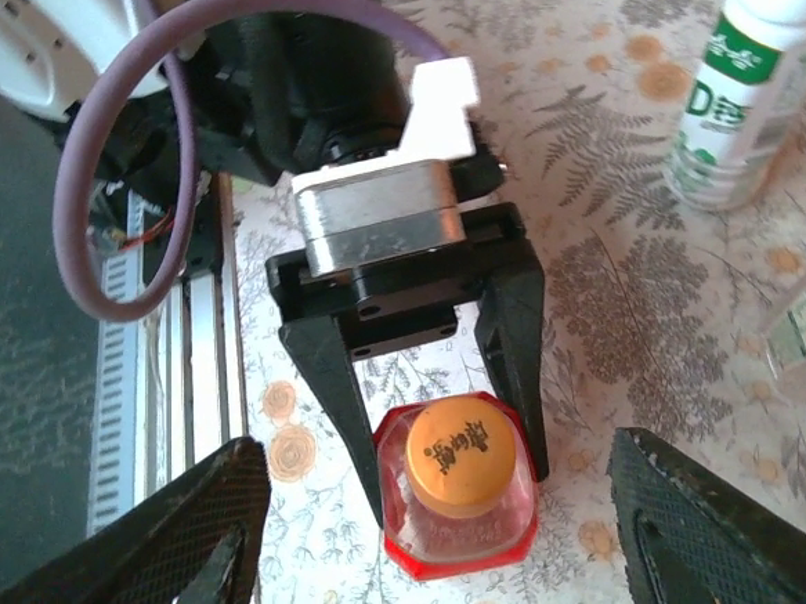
Does the orange cap located at (461, 438) fail to be farther from the lens than the white bottle located at (783, 13)? Answer: Yes
If the orange cap located at (461, 438) tows the white bottle located at (783, 13) behind it, which way is the pair heading in the image, left or right? Answer: Left
Suppose the orange cap located at (461, 438) gets packed so it sits right over the white bottle located at (783, 13). In the photo, does the orange cap located at (461, 438) move right or left? Answer: Right
